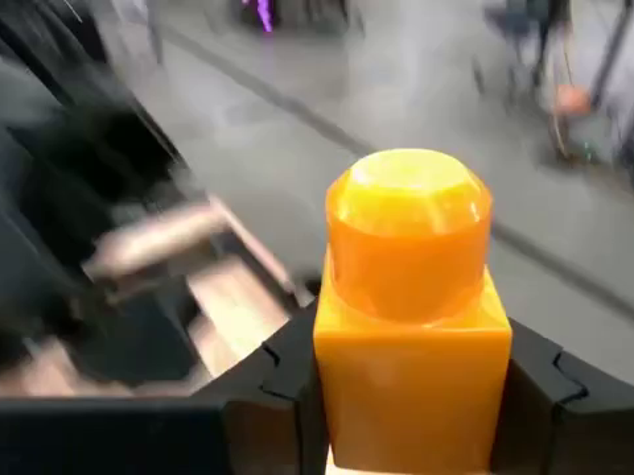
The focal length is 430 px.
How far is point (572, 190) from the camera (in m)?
2.440
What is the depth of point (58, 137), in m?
0.183
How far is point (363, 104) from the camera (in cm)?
328.6
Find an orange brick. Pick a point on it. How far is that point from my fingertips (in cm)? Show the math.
Where the fingertips would meet: at (400, 312), depth ≈ 10.9 cm
Orange brick: at (412, 317), depth ≈ 7.0 cm
Ahead = object depth - fingertip depth = 7.0 - 10.9 = -3.9 cm
Right of the fingertips ≈ -0.2 cm
Down from the fingertips ≈ -0.6 cm
Distance = √(ahead² + right² + down²) = √((-3.9)² + (-0.2)² + (-0.6)²) = 4.0 cm
